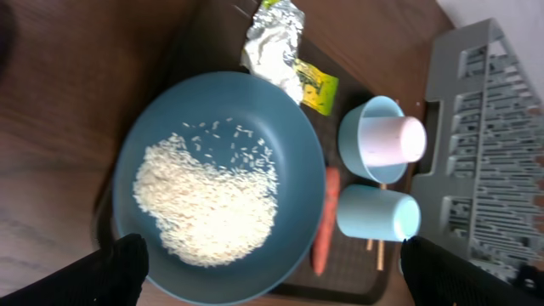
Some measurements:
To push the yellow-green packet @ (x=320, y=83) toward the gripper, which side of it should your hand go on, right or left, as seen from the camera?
right

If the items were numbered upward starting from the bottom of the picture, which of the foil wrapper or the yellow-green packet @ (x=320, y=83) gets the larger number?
the foil wrapper

